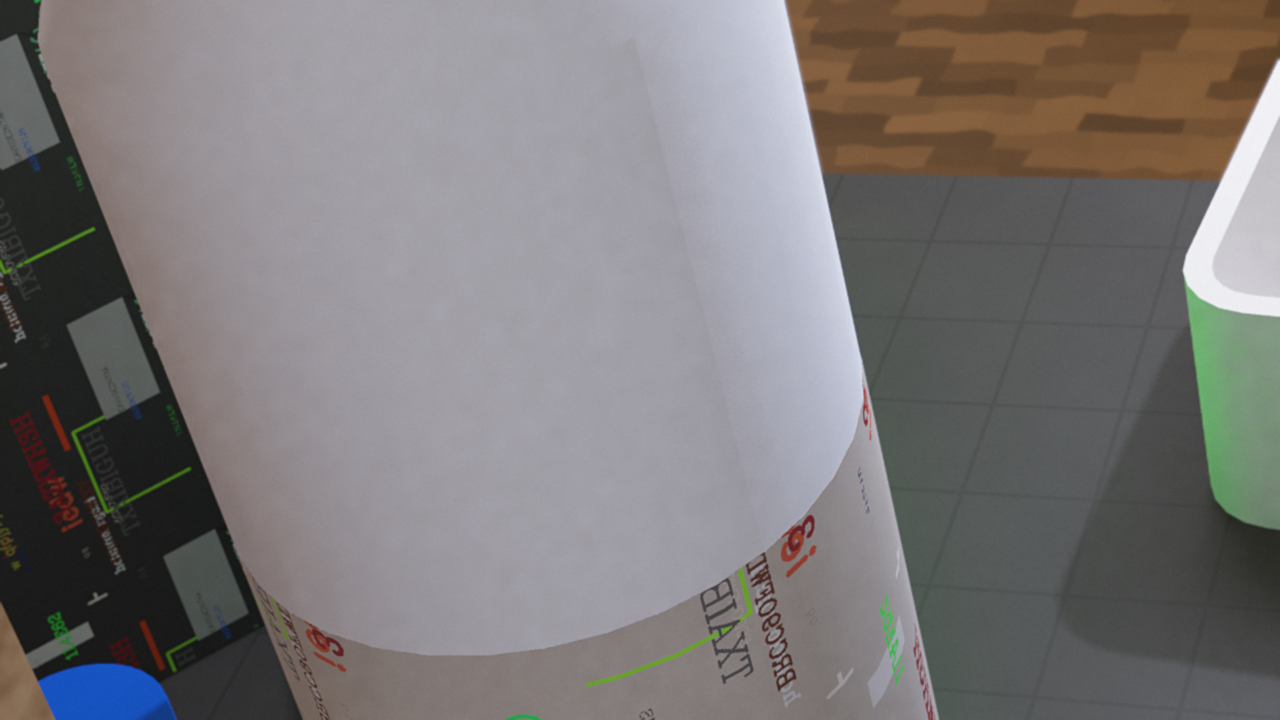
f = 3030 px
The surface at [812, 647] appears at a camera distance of thirty-nine centimetres.
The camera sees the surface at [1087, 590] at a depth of fifty-eight centimetres.
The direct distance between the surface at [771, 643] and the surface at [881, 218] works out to thirty-two centimetres.
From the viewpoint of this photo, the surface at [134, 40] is thirty-four centimetres away.
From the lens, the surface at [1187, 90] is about one hundred eighty-nine centimetres away.
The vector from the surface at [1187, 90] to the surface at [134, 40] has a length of one hundred sixty-one centimetres.
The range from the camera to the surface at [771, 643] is thirty-nine centimetres.
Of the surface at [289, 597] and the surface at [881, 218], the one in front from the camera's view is the surface at [289, 597].
